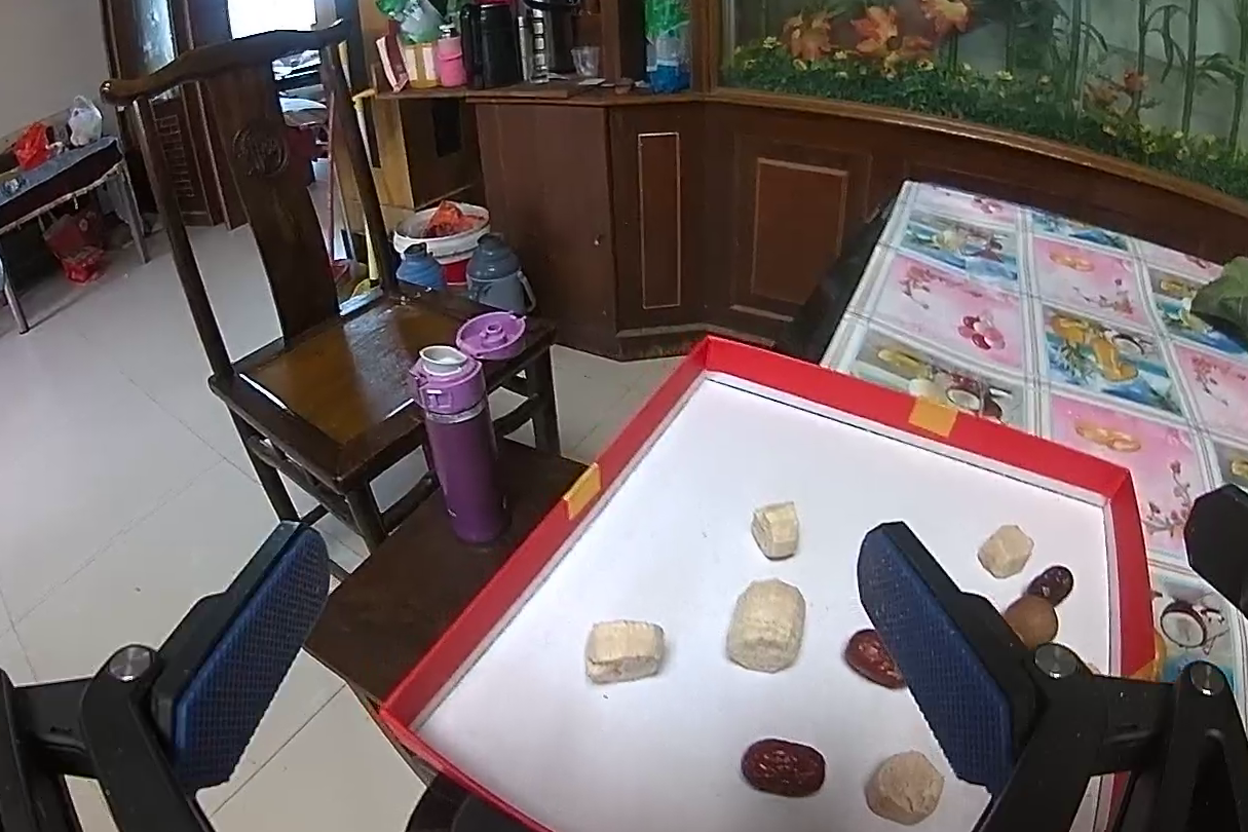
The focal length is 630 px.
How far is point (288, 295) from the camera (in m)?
0.958
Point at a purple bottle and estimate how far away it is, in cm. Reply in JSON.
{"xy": [449, 385], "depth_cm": 52.8}
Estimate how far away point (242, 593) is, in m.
0.077
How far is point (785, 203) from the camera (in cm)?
146.6
